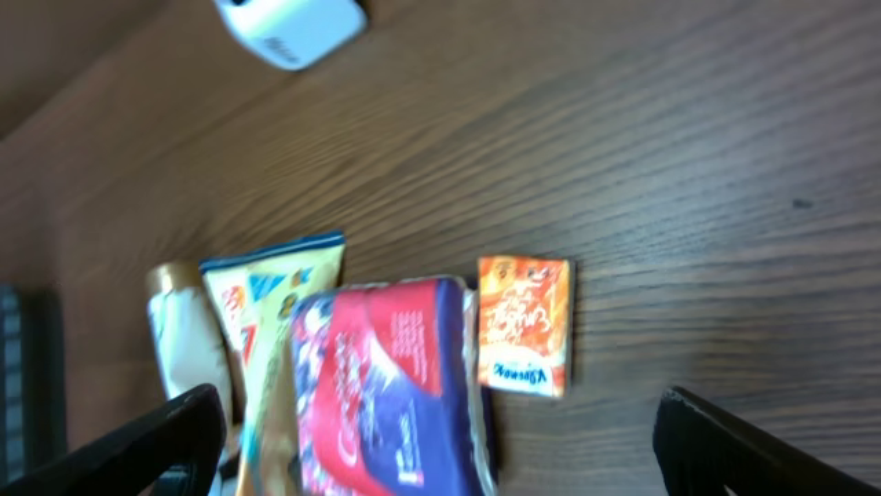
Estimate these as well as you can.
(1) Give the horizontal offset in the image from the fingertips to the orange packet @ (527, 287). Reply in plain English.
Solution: From here, 4.9cm right.
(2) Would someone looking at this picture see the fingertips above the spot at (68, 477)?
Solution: Yes.
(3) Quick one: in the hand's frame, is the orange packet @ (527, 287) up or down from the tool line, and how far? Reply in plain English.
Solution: It's 5.0cm down.
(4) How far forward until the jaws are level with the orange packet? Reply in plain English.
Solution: Approx. 14.1cm.
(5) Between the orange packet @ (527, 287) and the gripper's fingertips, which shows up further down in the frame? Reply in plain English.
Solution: In the frame, the gripper's fingertips appear further down.
